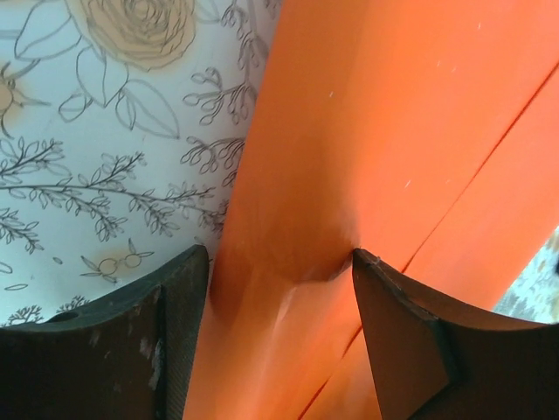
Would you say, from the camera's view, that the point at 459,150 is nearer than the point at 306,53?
No

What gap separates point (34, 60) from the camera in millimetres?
100

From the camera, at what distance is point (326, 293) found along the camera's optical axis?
0.523 ft

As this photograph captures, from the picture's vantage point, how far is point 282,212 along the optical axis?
13.4 centimetres

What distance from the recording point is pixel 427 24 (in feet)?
0.457

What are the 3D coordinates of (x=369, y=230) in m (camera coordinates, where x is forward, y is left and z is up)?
(0.163, -0.044, -0.009)

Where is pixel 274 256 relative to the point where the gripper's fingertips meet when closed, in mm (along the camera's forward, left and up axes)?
(-12, 2, 0)

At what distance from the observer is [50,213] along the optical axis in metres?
0.114

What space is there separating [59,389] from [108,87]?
9.3cm

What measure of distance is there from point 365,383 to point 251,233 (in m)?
0.170

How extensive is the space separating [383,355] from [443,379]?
0.040 m

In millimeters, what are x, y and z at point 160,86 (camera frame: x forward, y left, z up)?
(122, 42, 45)

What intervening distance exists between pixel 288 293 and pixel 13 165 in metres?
0.106

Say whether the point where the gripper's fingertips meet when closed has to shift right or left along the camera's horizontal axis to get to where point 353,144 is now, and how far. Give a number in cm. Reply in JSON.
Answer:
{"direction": "right", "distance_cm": 2.9}

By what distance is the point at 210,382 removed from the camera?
15.8cm

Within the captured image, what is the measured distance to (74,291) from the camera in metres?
0.126

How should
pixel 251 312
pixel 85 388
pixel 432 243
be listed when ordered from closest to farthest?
pixel 85 388
pixel 251 312
pixel 432 243

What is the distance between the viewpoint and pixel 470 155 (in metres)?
0.187

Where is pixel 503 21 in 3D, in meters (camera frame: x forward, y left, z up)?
(0.164, -0.110, 0.091)

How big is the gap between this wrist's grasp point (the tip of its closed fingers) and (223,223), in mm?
29

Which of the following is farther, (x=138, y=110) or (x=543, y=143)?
(x=543, y=143)

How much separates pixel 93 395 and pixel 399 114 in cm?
14.3

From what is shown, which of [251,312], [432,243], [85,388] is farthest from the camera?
[432,243]

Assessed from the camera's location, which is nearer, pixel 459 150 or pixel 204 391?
pixel 204 391

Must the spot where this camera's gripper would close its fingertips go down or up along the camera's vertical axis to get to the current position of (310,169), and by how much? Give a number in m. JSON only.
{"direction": "up", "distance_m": 0.035}

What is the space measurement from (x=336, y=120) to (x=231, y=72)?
1.84 inches

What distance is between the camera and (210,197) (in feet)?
0.482
